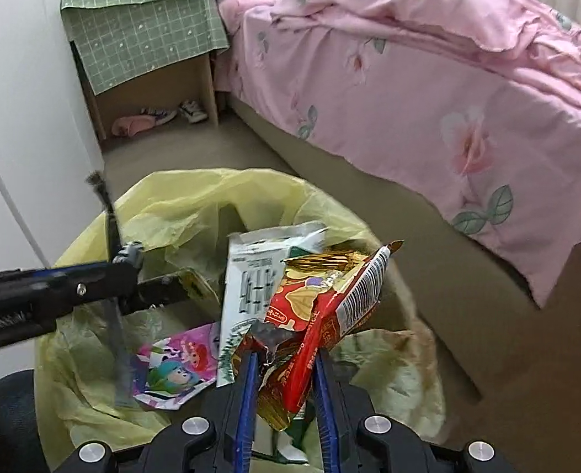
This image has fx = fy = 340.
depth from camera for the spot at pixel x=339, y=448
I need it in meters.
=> 0.068 meters
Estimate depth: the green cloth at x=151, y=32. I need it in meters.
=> 1.130 meters
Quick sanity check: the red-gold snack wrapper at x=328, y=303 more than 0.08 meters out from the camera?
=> yes
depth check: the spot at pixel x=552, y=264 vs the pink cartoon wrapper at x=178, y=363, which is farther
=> the spot at pixel x=552, y=264
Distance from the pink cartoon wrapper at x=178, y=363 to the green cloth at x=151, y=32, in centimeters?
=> 139.7 centimeters
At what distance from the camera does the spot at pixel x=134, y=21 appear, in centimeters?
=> 106.7 centimeters
